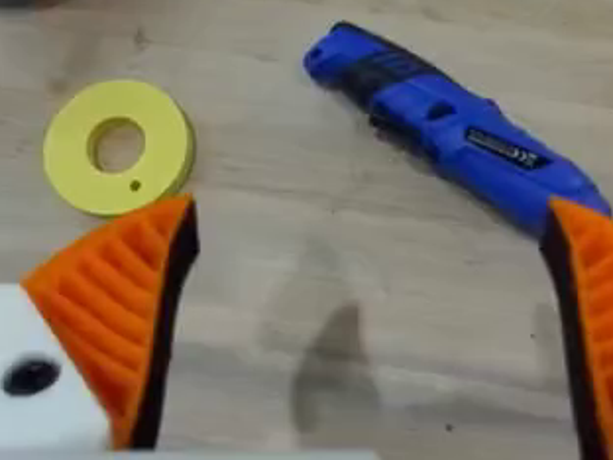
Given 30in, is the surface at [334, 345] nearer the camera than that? Yes.
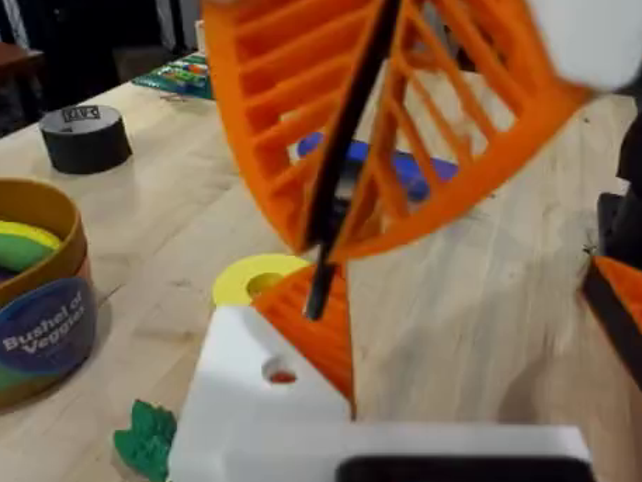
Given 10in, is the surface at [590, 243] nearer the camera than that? No.
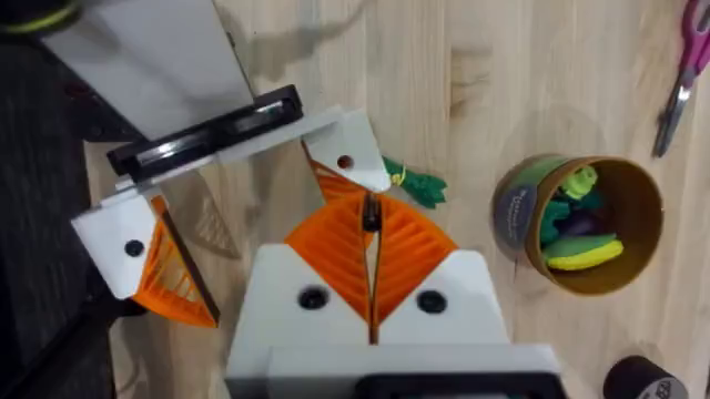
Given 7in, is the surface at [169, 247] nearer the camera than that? No.
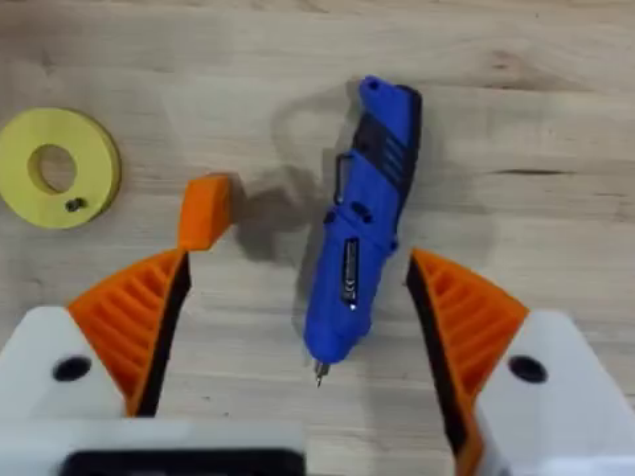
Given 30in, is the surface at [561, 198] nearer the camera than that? Yes.
